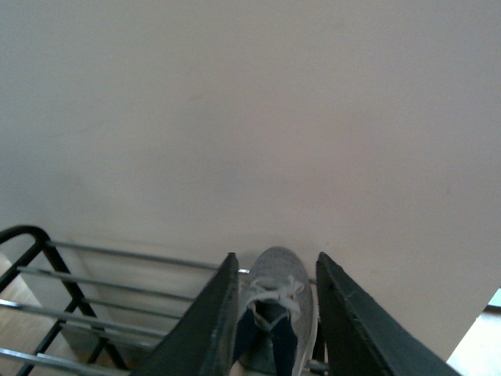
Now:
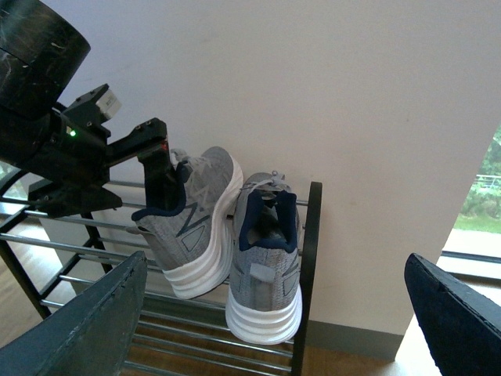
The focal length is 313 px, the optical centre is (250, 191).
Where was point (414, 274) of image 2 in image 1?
on the gripper
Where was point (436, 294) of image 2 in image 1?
on the gripper
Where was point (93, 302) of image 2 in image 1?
on the gripper
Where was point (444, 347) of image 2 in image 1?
on the gripper
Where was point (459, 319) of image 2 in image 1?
on the gripper
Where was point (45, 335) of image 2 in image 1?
on the gripper
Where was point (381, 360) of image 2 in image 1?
out of view
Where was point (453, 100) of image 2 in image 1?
out of view
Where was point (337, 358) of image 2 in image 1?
out of view
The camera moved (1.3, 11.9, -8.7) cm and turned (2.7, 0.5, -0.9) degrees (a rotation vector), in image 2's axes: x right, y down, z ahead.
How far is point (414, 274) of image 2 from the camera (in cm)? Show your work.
In image 1: it moves with the camera, so can't triangulate
Depth ≈ 9.4 cm
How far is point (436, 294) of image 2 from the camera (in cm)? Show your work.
In image 1: it moves with the camera, so can't triangulate
Depth ≈ 8.4 cm
